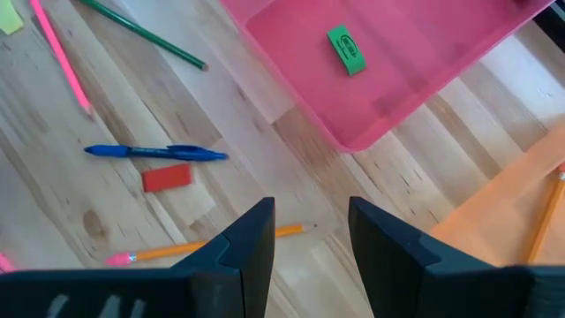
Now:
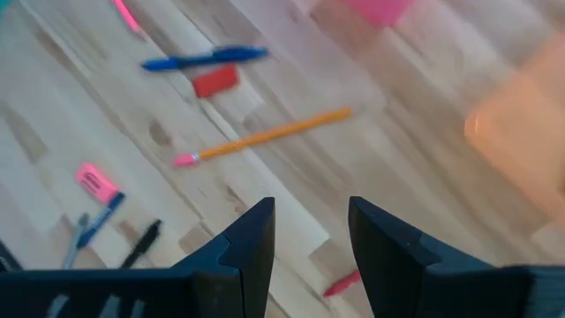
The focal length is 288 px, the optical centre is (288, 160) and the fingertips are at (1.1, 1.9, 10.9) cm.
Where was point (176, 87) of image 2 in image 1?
[122, 177]
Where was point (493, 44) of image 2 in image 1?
[438, 183]
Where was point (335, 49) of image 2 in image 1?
[294, 163]
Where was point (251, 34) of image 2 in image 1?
[212, 136]
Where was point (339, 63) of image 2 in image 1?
[296, 177]
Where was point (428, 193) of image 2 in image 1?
out of view
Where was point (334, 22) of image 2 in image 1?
[296, 137]
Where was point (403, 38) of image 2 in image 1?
[359, 164]
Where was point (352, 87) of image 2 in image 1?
[305, 203]
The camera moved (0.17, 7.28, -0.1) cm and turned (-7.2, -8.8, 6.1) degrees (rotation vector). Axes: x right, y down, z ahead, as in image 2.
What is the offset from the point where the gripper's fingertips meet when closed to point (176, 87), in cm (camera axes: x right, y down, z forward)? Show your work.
In image 1: (122, 177)
Lens distortion: small
With the camera's turn undone = (122, 177) rotated by (7.2, 8.8, -6.1) degrees = (178, 155)
Disparity in y = 155 - 87 = 68 px
Pixels from centre = 155 - 160 = -5 px
Depth = (focal length × move down - pixels from centre × move ahead) / disparity = (288 × 7.28 - (-5) × (-0.1)) / 68 = (2096.64 - 0.5) / 68 = 2096.14 / 68 = 30.8 cm
Right of the camera = (x - centre x) × depth / focal length = (176 - 288) × 30.8 / 288 = -12.0 cm
Down from the camera = (y - centre y) × depth / focal length = (87 - 160) × 30.8 / 288 = -7.8 cm
Offset = (right, down, depth) - fingertips = (-12.0, -7.8, 30.8) - (1.1, 1.9, 10.9) = (-13.1, -9.7, 19.9) cm
Between the fingers? no
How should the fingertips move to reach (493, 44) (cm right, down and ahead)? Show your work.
In image 1: (438, 183)
Lens distortion: small
With the camera's turn undone = (438, 183) rotated by (7.2, 8.8, -6.1) degrees = (500, 127)
Disparity in y = 127 - 44 = 83 px
Pixels from centre = 127 - 160 = -33 px
Depth = (focal length × move down - pixels from centre × move ahead) / disparity = (288 × 7.28 - (-33) × (-0.1)) / 83 = (2096.64 - 3.3) / 83 = 2093.34 / 83 = 25.2 cm
Right of the camera ≈ 18.2 cm
Down from the camera ≈ -10.3 cm
Offset = (right, down, depth) - fingertips = (18.2, -10.3, 25.2) - (1.1, 1.9, 10.9) = (17.1, -12.2, 14.3) cm
Between the fingers? no
